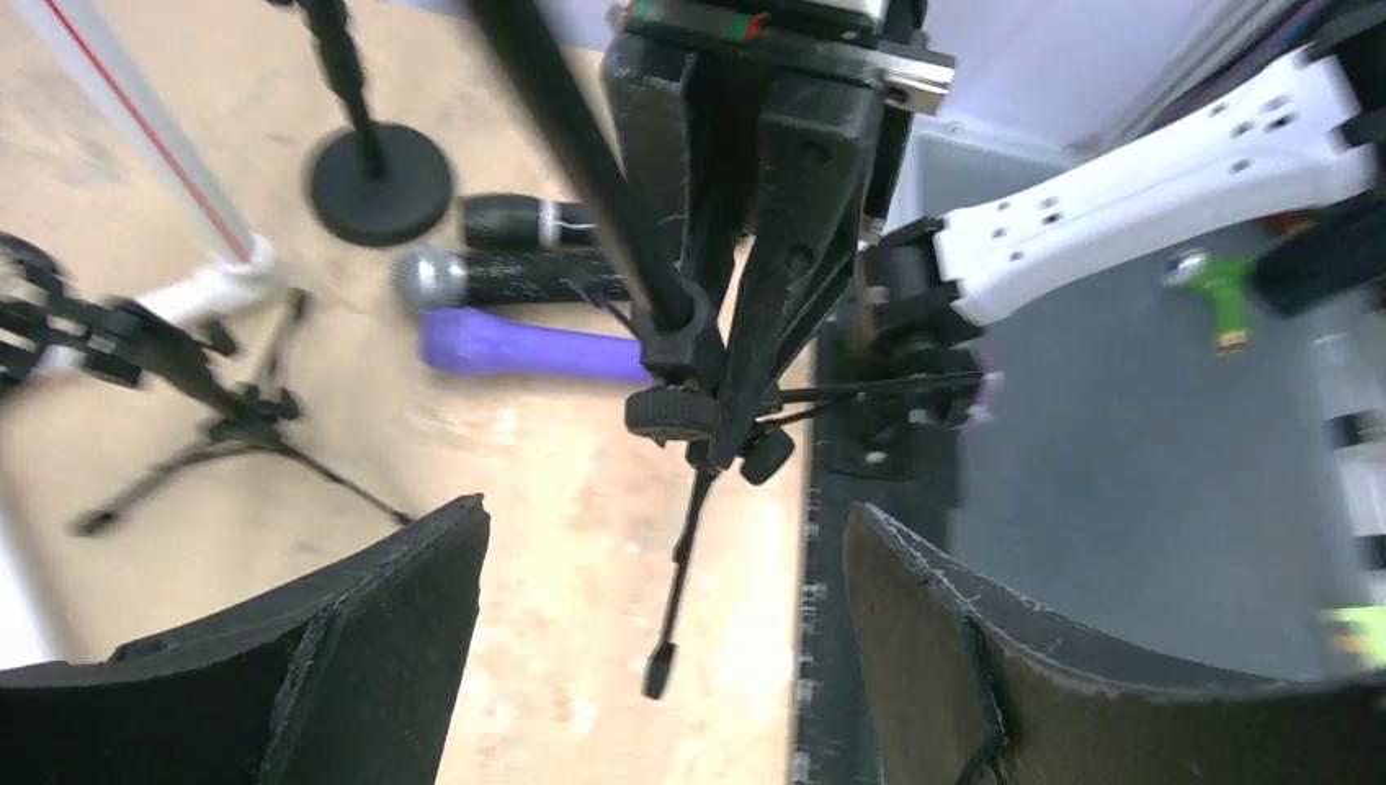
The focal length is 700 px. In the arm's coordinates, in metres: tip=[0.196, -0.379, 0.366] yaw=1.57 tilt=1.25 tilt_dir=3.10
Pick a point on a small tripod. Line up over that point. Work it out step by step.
Small tripod: at (131, 344)
Spot straight below the gripper: (609, 641)
Gap right in the picture ≈ -0.213 m
Gap up in the picture ≈ 0.100 m
Picture right, in the arm's axes = (cos(yaw), sin(yaw)) = (cos(1.57), sin(1.57)) = (0.001, 1.000)
Picture up, in the arm's axes = (-sin(yaw), cos(yaw)) = (-1.000, 0.001)
Move = gap right × picture right + gap up × picture up = -0.213 × (0.001, 1.000) + 0.100 × (-1.000, 0.001) = (-0.100, -0.213) m
Goal = tip + move = (0.196, -0.379) + (-0.100, -0.213) = (0.096, -0.592) m
Length of the move = √((-0.100)² + (-0.213)²) = 0.235 m
Lined up before moving (within 0.02 m)? 0.235 ≥ 0.02, so no
